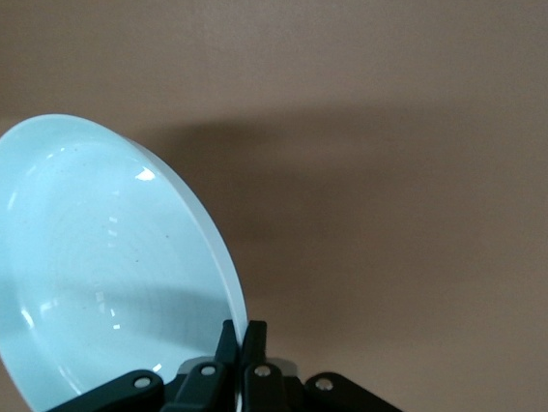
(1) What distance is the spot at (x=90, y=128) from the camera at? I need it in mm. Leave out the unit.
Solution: 154
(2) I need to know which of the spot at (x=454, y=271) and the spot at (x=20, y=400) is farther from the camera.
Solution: spot at (x=20, y=400)
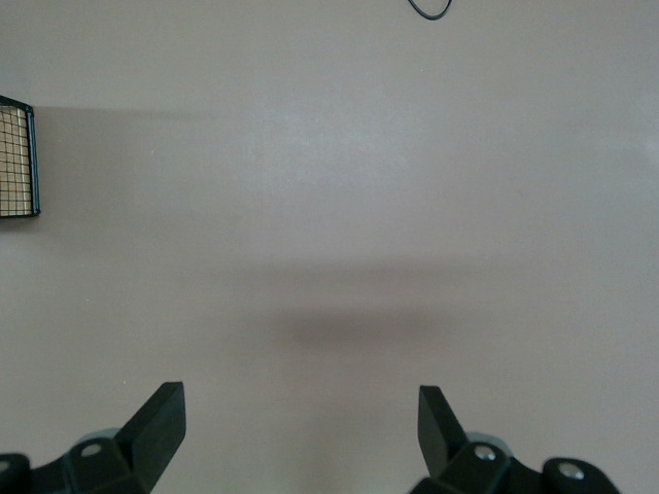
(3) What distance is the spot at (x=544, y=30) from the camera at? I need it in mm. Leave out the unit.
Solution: 544
